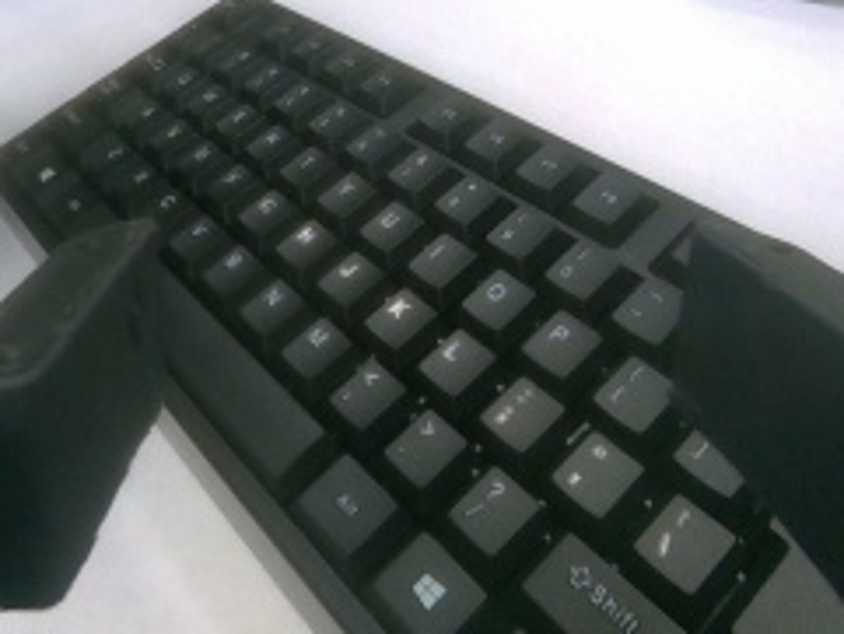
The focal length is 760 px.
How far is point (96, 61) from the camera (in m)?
0.342
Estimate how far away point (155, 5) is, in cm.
36.7
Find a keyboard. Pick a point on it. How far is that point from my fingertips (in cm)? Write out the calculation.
Where the fingertips would meet: pixel (409, 258), depth ≈ 11.2 cm
Keyboard: pixel (425, 288), depth ≈ 19.0 cm
Forward = object depth − fingertip depth = 19.0 − 11.2 = 7.8 cm
Right of the fingertips ≈ 1.0 cm
Down from the fingertips ≈ 1.2 cm
Total distance = √(forward² + right² + down²) = √(7.8² + 1.0² + 1.2²) = 8.0 cm
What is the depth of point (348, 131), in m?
0.236
